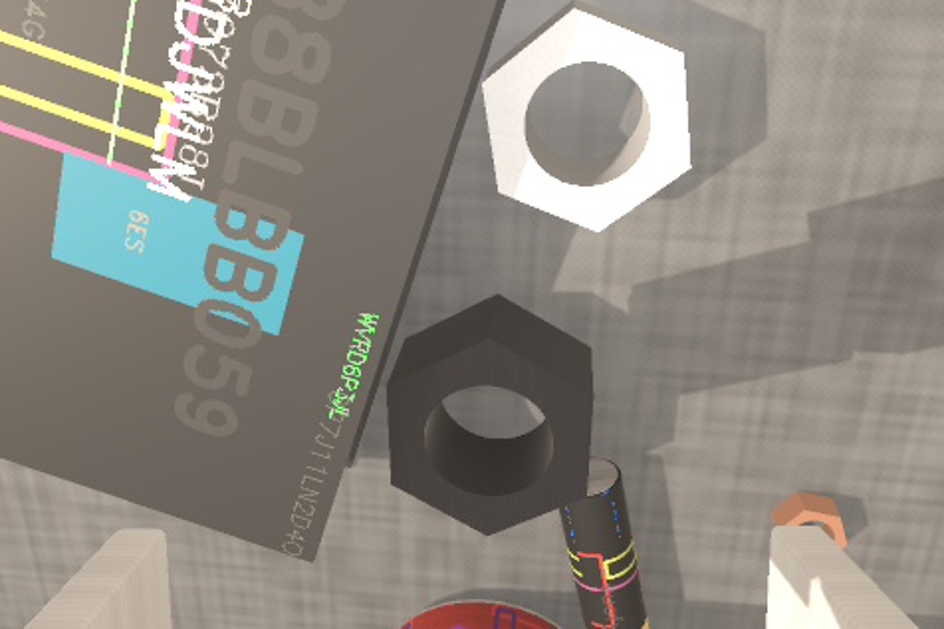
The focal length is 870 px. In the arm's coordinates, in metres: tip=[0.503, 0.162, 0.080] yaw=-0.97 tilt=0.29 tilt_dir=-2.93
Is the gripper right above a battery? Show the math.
Battery: pixel (607, 574)
Going straight down, the gripper lands at: (507, 352)
Offset right in the picture ≈ 0.022 m
Offset up in the picture ≈ -0.043 m
Picture right, in the arm's axes = (cos(yaw), sin(yaw)) = (cos(-0.97), sin(-0.97)) = (0.565, -0.825)
Picture up, in the arm's axes = (-sin(yaw), cos(yaw)) = (0.825, 0.565)
Move = offset right × picture right + offset up × picture up = 0.022 × (0.565, -0.825) + (-0.043) × (0.825, 0.565) = (-0.023, -0.042) m
Target = tip + move = (0.503, 0.162) + (-0.023, -0.042) = (0.480, 0.120) m
Length of the move = √((-0.023)² + (-0.042)²) = 0.048 m
Lined up (within 0.02 m)? 0.048 ≥ 0.02, so no
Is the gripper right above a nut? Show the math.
Nut: pixel (476, 463)
Going straight down, the gripper lands at: (507, 352)
Offset right in the picture ≈ -0.006 m
Offset up in the picture ≈ -0.020 m
Picture right, in the arm's axes = (cos(yaw), sin(yaw)) = (cos(-0.97), sin(-0.97)) = (0.565, -0.825)
Picture up, in the arm's axes = (-sin(yaw), cos(yaw)) = (0.825, 0.565)
Move = offset right × picture right + offset up × picture up = -0.006 × (0.565, -0.825) + (-0.020) × (0.825, 0.565) = (-0.020, -0.006) m
Target = tip + move = (0.503, 0.162) + (-0.020, -0.006) = (0.483, 0.156) m
Length of the move = √((-0.020)² + (-0.006)²) = 0.021 m
Lined up (within 0.02 m)? 0.021 ≥ 0.02, so no
